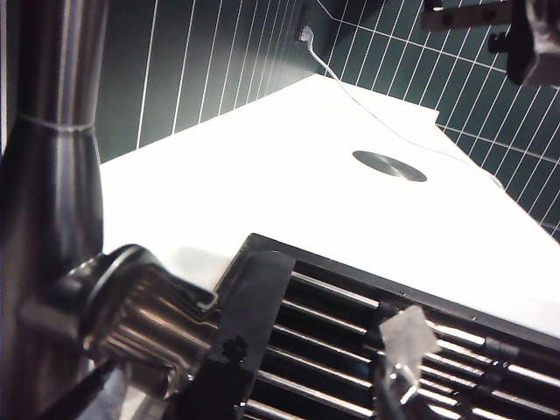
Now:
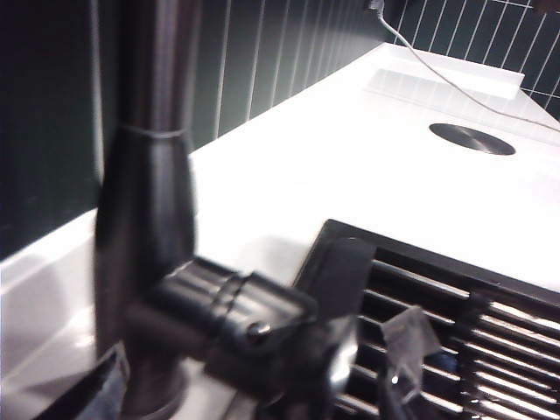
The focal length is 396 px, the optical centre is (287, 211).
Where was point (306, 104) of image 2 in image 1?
[236, 124]
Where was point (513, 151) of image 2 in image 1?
[424, 179]
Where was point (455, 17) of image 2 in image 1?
[379, 56]
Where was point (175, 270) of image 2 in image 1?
[75, 267]
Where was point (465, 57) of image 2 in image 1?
[387, 93]
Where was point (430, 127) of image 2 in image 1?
[353, 153]
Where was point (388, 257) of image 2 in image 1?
[307, 270]
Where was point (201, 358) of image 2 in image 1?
[99, 355]
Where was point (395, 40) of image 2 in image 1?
[325, 73]
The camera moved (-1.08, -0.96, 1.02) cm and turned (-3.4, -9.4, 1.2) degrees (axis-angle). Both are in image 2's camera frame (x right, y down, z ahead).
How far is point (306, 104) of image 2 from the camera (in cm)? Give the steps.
Match in image 1: (236, 124)
Lens distortion: small
Corrected for the turn = (236, 124) rotated by (3.4, 9.4, -1.2) degrees = (299, 100)
Disparity in x = 299 - 306 = -7 px, too small to triangulate
Estimated depth ~ 60.5 cm
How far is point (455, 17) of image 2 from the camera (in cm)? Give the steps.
Match in image 1: (379, 56)
Lens distortion: small
Corrected for the turn = (379, 56) rotated by (3.4, 9.4, -1.2) degrees = (451, 16)
Disparity in x = 451 - 455 = -4 px, too small to triangulate
Estimated depth ~ 159.9 cm
